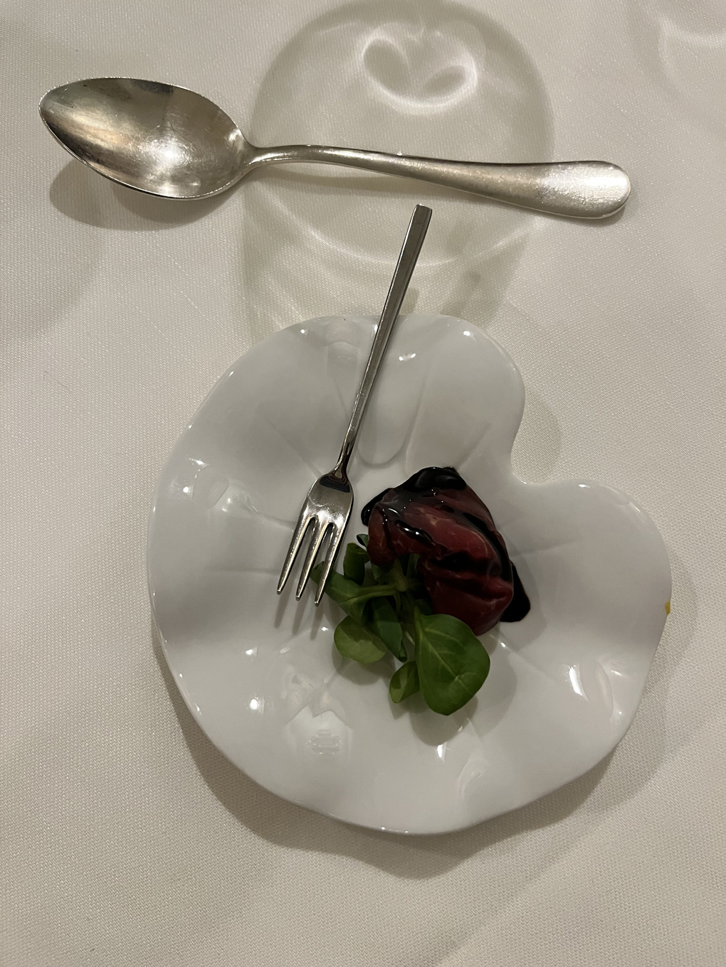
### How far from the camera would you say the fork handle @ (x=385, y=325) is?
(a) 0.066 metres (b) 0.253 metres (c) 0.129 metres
b

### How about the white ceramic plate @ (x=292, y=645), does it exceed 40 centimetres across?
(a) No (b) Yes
a

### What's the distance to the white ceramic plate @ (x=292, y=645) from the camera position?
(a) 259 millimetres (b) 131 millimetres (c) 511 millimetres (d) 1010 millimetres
a

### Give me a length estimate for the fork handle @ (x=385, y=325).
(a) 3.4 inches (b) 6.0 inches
a

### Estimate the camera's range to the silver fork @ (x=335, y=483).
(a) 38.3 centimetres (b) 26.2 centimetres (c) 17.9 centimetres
b

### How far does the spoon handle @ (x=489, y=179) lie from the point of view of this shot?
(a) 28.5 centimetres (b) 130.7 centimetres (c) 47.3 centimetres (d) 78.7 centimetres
a

